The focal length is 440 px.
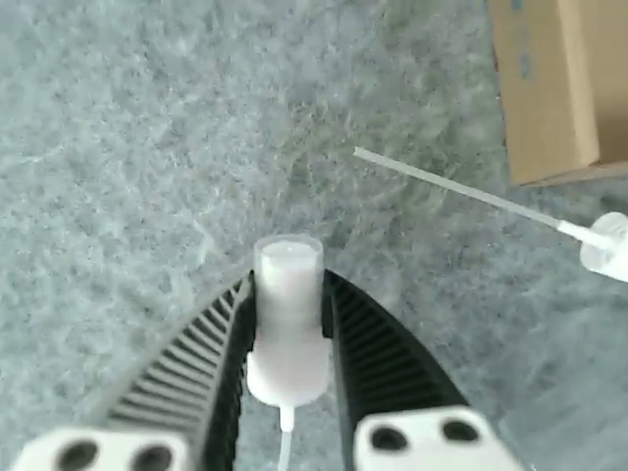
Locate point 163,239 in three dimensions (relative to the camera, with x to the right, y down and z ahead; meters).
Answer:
(-0.062, 0.000, 0.182)

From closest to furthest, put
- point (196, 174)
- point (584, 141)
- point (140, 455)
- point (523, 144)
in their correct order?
point (140, 455) < point (584, 141) < point (523, 144) < point (196, 174)

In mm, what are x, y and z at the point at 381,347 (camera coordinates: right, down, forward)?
(16, 25, 102)

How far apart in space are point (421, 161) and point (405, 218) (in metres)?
0.02

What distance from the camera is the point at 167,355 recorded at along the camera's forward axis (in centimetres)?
9.7

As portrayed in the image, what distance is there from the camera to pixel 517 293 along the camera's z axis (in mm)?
173

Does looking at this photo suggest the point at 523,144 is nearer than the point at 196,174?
Yes

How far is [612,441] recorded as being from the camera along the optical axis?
6.68 inches

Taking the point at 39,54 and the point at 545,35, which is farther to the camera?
the point at 39,54

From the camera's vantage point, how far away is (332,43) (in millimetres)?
179

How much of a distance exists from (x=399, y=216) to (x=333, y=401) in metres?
0.08

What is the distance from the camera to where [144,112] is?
0.605 ft

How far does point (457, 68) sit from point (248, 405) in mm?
158

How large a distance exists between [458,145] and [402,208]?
0.107ft

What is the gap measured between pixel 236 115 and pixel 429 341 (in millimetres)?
119

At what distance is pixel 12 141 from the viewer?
0.19 metres

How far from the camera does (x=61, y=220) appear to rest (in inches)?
7.35

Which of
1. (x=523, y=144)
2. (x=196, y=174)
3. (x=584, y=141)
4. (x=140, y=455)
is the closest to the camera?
(x=140, y=455)

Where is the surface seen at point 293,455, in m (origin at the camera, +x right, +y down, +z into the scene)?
(-0.008, 0.086, 0.178)

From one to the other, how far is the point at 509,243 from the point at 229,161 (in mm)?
116

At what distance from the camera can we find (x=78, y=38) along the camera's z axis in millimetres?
189

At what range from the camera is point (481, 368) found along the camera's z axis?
0.569 feet

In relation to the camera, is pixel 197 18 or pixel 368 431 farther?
pixel 197 18
